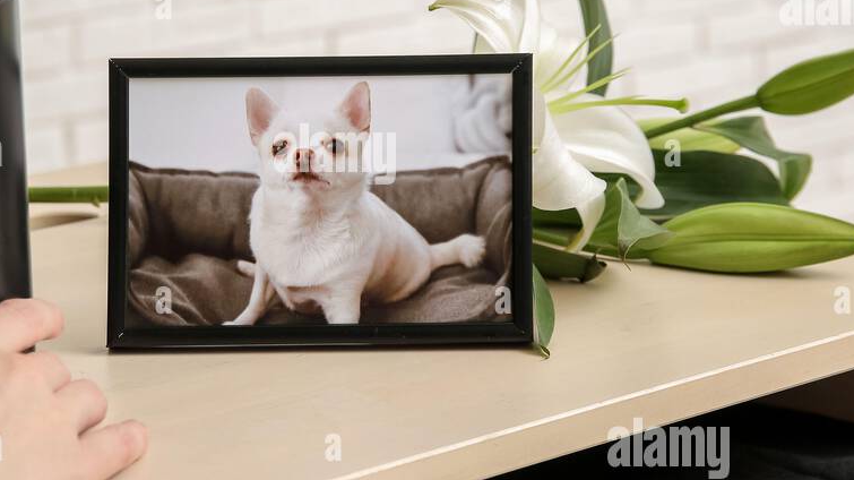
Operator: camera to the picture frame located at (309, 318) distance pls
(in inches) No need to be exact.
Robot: roughly 44 inches
